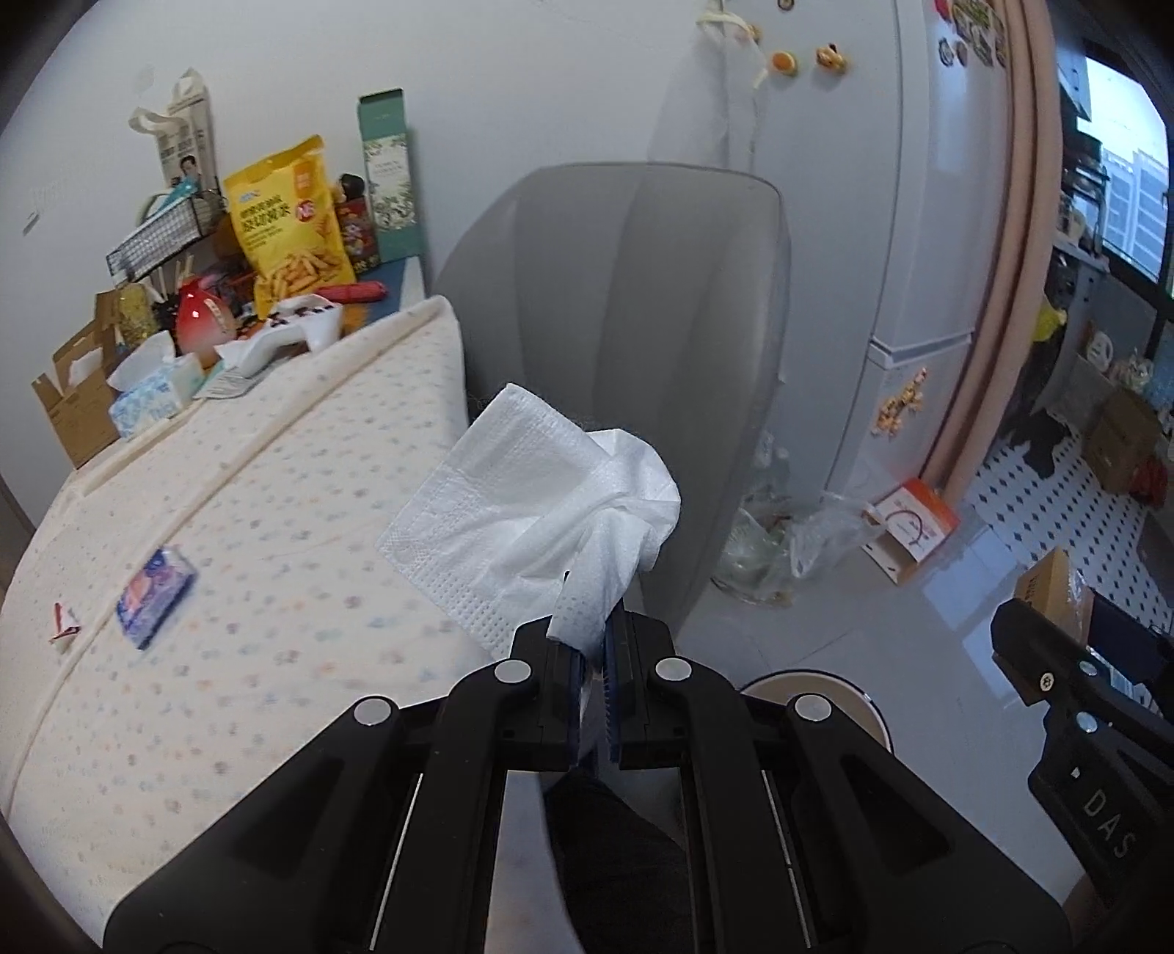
Suppose the robot wants the yellow snack bag near (279, 200) to leave its view as fast as possible. Should it rotate the camera left or right?
Right
Held up at the same distance, which would hide a larger area of the wall behind it, the white tissue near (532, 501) or the cardboard box near (919, 521)?
The cardboard box
The cardboard box near (919, 521) is bigger than the white tissue in real life: true or false?
True
